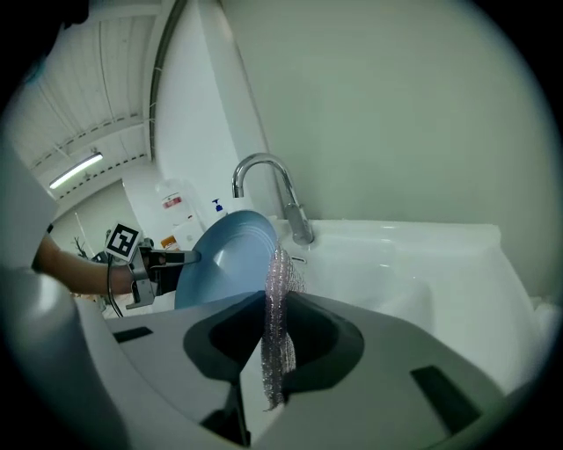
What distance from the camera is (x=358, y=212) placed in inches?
16.79

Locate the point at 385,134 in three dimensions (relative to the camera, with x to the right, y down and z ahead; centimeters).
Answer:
(30.3, -25.7, 26.7)

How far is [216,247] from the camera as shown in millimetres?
270

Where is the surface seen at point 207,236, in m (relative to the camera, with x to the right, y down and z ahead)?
(-0.156, 0.025, 0.274)

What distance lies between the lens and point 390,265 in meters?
0.209

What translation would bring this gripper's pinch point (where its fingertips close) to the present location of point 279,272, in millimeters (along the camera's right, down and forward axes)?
(8, -13, 3)

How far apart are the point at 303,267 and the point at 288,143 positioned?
46.2 centimetres

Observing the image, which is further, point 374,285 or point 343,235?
point 343,235

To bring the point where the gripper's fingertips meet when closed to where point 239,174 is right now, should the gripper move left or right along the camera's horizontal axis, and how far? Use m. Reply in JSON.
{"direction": "left", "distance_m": 0.069}

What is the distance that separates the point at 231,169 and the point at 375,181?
1.790ft

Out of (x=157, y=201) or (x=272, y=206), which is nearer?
(x=272, y=206)

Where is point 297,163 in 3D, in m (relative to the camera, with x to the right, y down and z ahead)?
(0.079, -0.249, 0.497)

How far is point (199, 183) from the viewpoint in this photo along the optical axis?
848 millimetres

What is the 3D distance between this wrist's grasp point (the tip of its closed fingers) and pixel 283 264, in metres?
0.024

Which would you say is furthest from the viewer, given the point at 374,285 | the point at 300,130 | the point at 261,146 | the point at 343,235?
the point at 261,146

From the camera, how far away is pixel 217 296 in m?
0.230

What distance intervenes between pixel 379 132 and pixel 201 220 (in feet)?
4.699

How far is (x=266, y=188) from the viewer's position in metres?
0.600

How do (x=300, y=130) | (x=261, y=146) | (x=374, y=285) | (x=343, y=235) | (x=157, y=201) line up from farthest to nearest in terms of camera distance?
(x=157, y=201), (x=261, y=146), (x=300, y=130), (x=343, y=235), (x=374, y=285)

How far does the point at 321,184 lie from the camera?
0.473 m

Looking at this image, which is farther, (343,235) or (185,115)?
(185,115)

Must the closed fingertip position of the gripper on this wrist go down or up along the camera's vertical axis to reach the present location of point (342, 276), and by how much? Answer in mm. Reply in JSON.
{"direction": "down", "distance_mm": 64}

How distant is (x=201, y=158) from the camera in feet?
2.221

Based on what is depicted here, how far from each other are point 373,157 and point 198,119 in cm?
81.8

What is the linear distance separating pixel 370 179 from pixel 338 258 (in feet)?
0.918

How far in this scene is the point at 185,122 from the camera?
2.070ft

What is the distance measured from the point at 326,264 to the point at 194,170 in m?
0.990
